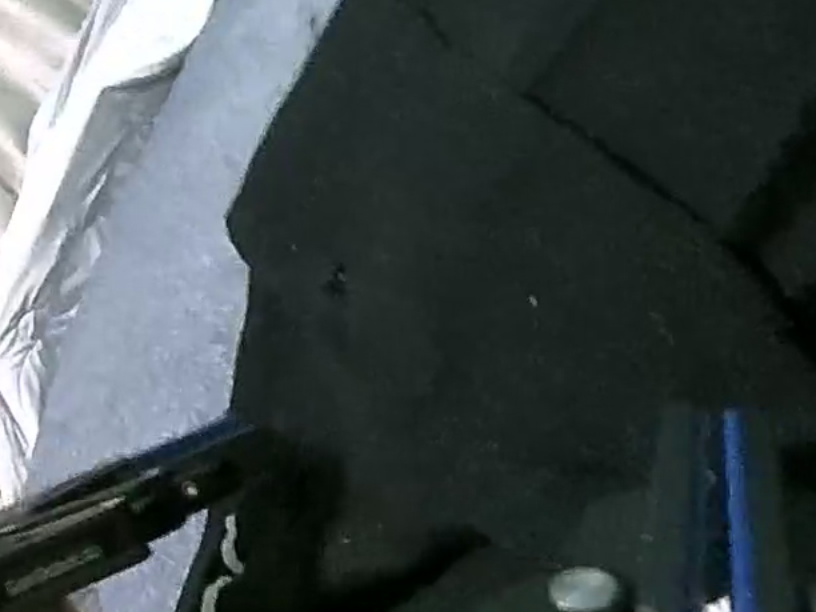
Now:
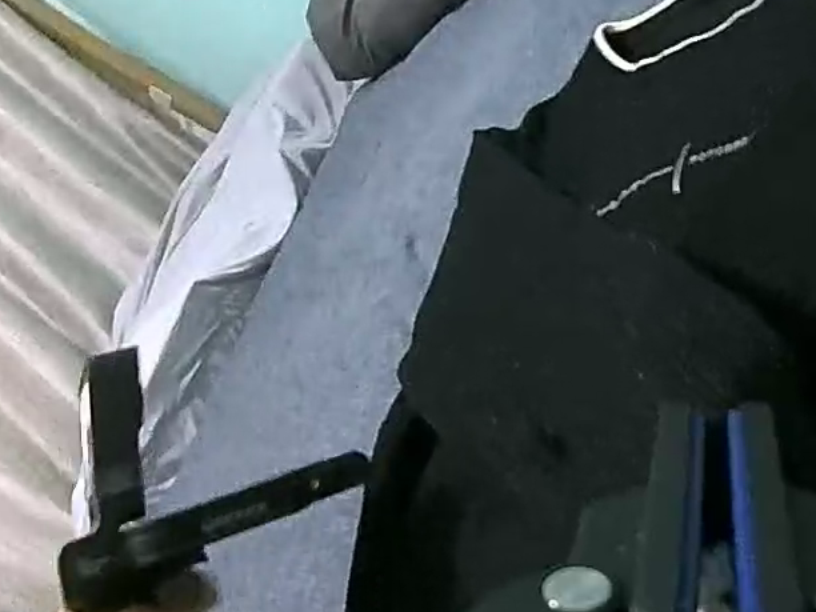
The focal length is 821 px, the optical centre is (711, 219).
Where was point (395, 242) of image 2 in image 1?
[298, 20]
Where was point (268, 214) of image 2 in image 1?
[183, 12]
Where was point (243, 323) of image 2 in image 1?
[150, 129]
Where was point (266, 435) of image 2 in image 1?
[156, 251]
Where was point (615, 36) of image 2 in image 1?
out of view
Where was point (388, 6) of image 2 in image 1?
out of view
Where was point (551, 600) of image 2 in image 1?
on the gripper
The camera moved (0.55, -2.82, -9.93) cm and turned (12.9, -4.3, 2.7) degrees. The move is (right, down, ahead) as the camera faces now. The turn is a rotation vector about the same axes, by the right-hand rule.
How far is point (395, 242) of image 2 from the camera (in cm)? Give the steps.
Match in image 1: (298, 20)
Lens distortion: too large to triangulate
Depth ≈ 73.0 cm
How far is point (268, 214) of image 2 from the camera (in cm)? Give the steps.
Match in image 1: (183, 12)
Lens distortion: too large to triangulate
Depth ≈ 127.6 cm
